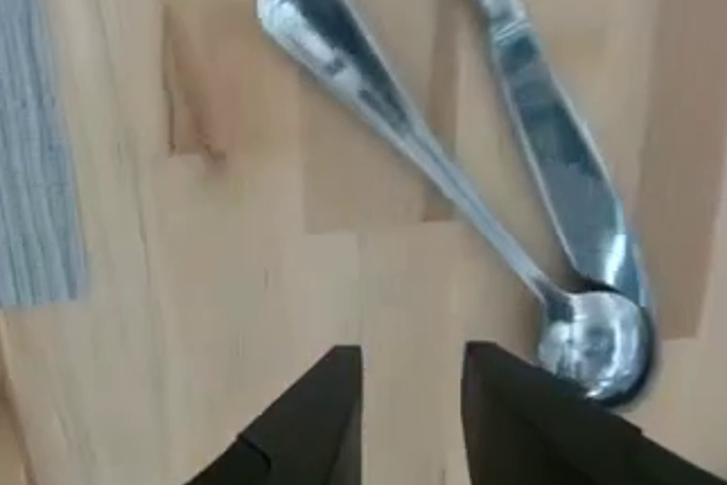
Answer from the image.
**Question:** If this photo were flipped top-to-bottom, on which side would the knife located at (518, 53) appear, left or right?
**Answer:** Right

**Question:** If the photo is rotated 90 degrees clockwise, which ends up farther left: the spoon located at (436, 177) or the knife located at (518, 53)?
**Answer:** The spoon

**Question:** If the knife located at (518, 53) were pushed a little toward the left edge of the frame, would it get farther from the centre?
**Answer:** No

